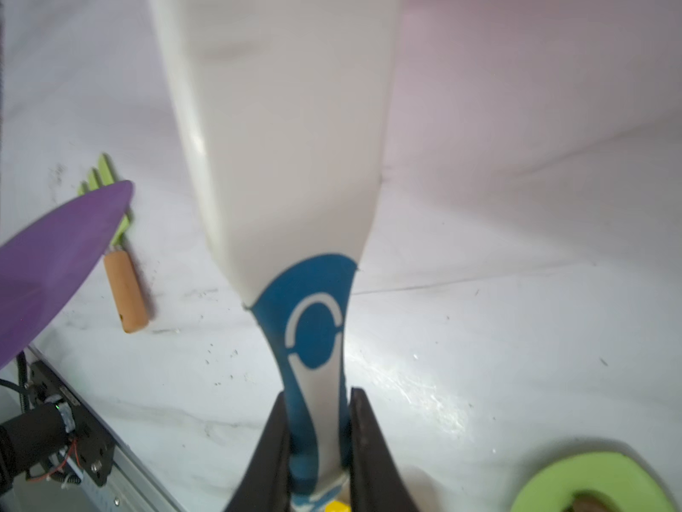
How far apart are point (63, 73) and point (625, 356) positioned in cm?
55.3

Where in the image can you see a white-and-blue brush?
(285, 132)

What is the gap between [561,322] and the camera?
164 mm

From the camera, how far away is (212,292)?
25.4cm

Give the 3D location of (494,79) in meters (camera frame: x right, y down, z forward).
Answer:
(0.083, -0.090, 0.160)

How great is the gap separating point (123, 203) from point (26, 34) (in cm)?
44.6

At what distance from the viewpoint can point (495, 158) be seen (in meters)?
0.165

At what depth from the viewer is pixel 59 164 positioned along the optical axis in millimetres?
327

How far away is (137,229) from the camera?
283 millimetres

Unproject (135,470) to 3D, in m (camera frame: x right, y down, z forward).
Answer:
(-0.248, 0.240, 0.332)

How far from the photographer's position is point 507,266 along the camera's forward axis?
0.169 metres

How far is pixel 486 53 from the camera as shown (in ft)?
0.526

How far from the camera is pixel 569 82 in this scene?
15.0 cm

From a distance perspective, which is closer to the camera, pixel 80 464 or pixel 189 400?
pixel 189 400

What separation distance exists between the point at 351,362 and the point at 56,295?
6.76 inches

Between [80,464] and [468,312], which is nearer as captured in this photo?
[468,312]

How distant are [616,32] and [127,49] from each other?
0.376 metres
